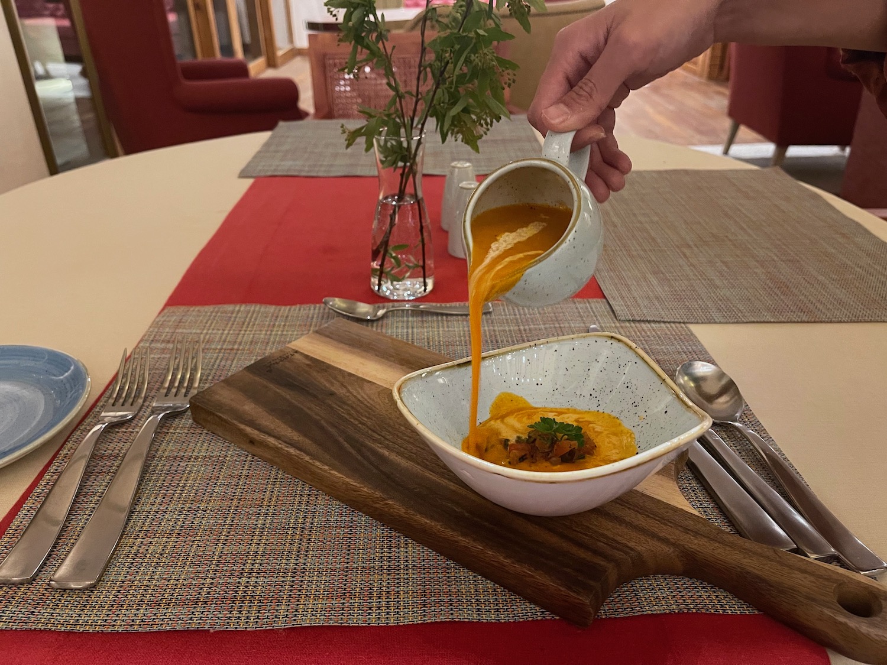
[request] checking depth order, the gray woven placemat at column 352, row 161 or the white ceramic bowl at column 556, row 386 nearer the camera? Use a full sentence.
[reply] Of the gray woven placemat at column 352, row 161 and the white ceramic bowl at column 556, row 386, the lower depth value goes to the white ceramic bowl.
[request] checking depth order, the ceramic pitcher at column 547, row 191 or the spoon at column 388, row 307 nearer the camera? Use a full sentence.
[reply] Of the ceramic pitcher at column 547, row 191 and the spoon at column 388, row 307, the lower depth value goes to the ceramic pitcher.
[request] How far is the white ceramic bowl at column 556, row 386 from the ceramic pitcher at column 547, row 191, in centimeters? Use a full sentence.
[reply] As the crow flies, the white ceramic bowl at column 556, row 386 to the ceramic pitcher at column 547, row 191 is 13.9 cm.
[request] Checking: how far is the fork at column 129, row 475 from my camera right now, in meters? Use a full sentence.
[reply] Looking through the camera, the fork at column 129, row 475 is about 0.581 m away.
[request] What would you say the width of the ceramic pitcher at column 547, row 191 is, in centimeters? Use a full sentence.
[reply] The real-world width of the ceramic pitcher at column 547, row 191 is close to 9.4 cm.
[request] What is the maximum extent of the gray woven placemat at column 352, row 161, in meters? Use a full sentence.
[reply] Lengthwise, the gray woven placemat at column 352, row 161 comes in at around 0.383 m.
